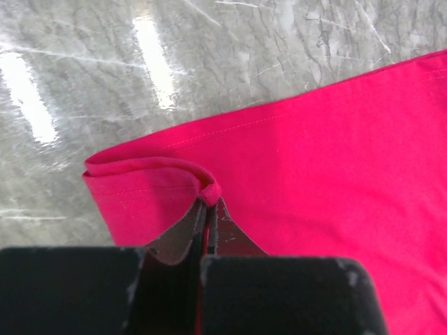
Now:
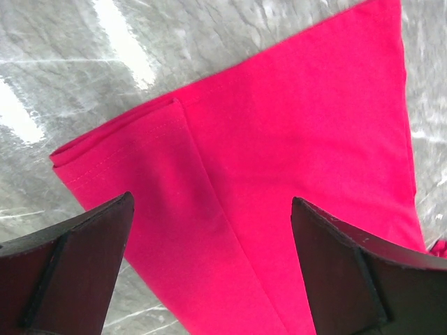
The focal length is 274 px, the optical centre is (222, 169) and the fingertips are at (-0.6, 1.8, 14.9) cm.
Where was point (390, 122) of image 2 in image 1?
[434, 180]
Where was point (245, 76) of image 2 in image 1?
[300, 110]
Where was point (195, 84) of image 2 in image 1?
[249, 110]
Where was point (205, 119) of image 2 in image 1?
[252, 148]
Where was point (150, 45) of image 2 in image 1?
[212, 63]
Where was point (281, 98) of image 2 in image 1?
[331, 139]
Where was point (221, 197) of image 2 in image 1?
[252, 232]
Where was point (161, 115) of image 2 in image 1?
[210, 136]
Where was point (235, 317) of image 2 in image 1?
out of view
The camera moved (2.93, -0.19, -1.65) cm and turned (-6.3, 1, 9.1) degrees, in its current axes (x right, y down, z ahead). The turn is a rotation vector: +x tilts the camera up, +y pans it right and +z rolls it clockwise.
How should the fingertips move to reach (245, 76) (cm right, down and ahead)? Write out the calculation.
Same point in image 1: (300, 110)
Lens distortion: small
Without the rotation = (300, 110) rotated by (6.3, -1, -9.1) degrees = (284, 66)
Parallax in x = 284 − 245 = 39 px
Pixels from centre = 284 − 222 = 62 px
Depth = (focal length × move right − pixels from centre × move ahead) ÷ parallax = (274 × 2.93 − 62 × (-1.65)) ÷ 39 = (802.82 − (-102.3)) ÷ 39 = 905.12 ÷ 39 = 23.2 cm
Right of the camera = (x − centre x) × depth ÷ focal length = (245 − 222) × 23.2 ÷ 274 = 1.9 cm
Down from the camera = (y − centre y) × depth ÷ focal length = (76 − 169) × 23.2 ÷ 274 = -7.9 cm
From the fingertips = (right, down, depth) − fingertips = (1.9, -7.9, 23.2) − (-0.6, 1.8, 14.9) = (2.5, -9.7, 8.3) cm
Would the fingertips close on that exact spot? no
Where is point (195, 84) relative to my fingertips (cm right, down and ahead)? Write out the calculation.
Same point in image 1: (249, 110)
Lens distortion: small
Without the rotation = (249, 110) rotated by (6.3, -1, -9.1) degrees = (233, 74)
Parallax in x = 233 − 195 = 38 px
Pixels from centre = 233 − 222 = 11 px
Depth = (focal length × move right − pixels from centre × move ahead) ÷ parallax = (274 × 2.93 − 11 × (-1.65)) ÷ 38 = (802.82 − (-18.15)) ÷ 38 = 820.97 ÷ 38 = 21.6 cm
Right of the camera = (x − centre x) × depth ÷ focal length = (195 − 222) × 21.6 ÷ 274 = -2.1 cm
Down from the camera = (y − centre y) × depth ÷ focal length = (84 − 169) × 21.6 ÷ 274 = -6.7 cm
From the fingertips = (right, down, depth) − fingertips = (-2.1, -6.7, 21.6) − (-0.6, 1.8, 14.9) = (-1.5, -8.5, 6.7) cm
Would the fingertips close on that exact spot? no
